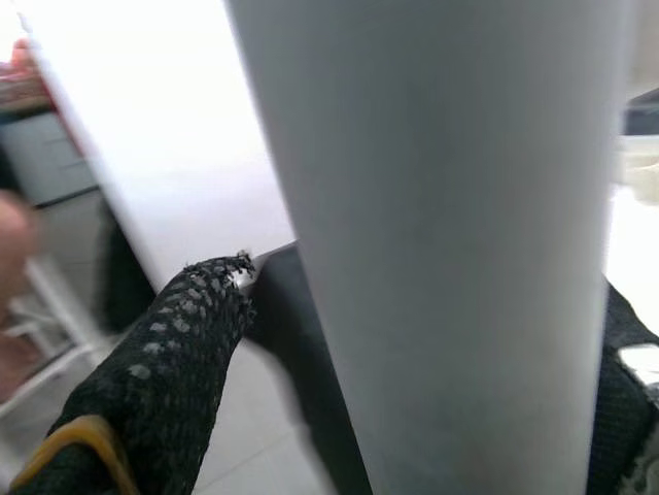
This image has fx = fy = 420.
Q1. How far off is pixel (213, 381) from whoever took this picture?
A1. about 7.0 cm

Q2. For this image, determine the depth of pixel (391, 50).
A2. about 5.3 cm

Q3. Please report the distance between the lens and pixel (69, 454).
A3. about 5.5 cm

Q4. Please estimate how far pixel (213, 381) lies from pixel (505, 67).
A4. about 6.4 cm

